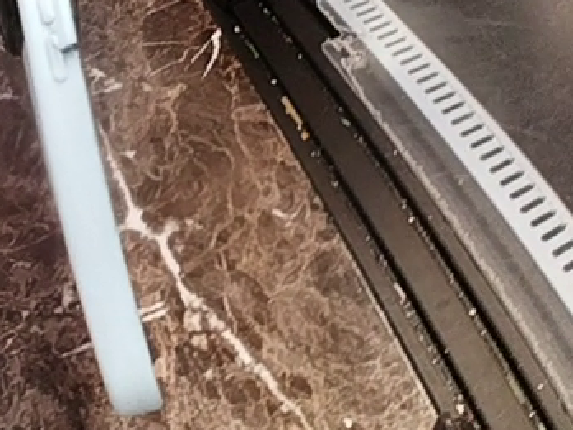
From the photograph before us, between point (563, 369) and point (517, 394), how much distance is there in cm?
2.7

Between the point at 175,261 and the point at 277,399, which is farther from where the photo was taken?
the point at 175,261

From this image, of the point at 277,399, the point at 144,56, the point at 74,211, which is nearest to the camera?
the point at 74,211

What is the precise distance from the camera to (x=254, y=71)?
0.416 metres

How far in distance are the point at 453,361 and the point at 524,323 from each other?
0.043m

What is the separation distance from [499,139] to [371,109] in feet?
0.291

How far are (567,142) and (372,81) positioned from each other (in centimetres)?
14.1

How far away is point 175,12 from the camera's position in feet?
1.550

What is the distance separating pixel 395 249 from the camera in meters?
0.320

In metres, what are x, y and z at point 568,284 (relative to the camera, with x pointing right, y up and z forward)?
(0.157, -0.041, 0.288)

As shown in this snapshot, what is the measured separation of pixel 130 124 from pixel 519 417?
32.3cm

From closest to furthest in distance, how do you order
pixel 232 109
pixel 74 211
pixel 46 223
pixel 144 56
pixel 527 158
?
pixel 74 211 < pixel 527 158 < pixel 46 223 < pixel 232 109 < pixel 144 56

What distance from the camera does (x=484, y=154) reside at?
342 millimetres

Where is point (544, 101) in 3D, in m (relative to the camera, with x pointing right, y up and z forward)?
(0.178, 0.073, 0.355)

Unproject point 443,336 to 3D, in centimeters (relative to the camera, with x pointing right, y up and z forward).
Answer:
(8.3, -6.5, 28.7)

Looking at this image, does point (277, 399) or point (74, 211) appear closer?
point (74, 211)

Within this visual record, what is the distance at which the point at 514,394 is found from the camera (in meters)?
0.266

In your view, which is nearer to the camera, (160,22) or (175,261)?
(175,261)

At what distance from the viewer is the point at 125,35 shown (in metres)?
0.467

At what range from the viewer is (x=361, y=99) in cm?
38.1

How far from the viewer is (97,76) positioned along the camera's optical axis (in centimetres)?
44.1

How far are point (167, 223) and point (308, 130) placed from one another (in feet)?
0.371

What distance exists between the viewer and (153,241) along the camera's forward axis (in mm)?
345
